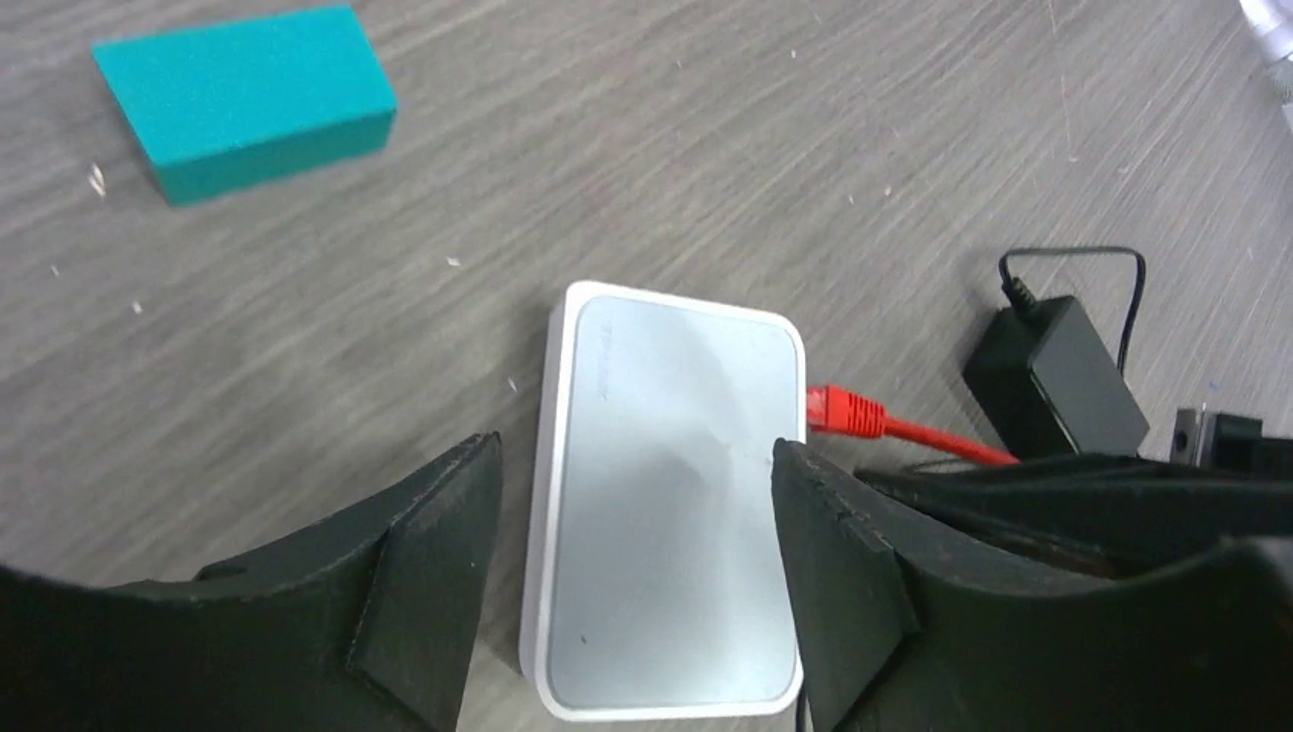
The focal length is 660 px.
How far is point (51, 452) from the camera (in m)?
0.131
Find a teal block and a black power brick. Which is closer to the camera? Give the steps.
Teal block: at (253, 98), depth ~ 13.5 cm
Black power brick: at (1043, 374), depth ~ 24.6 cm
Comparison: 13.5 < 24.6
Closer to the camera: teal block
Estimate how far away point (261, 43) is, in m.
0.136
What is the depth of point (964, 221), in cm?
28.1
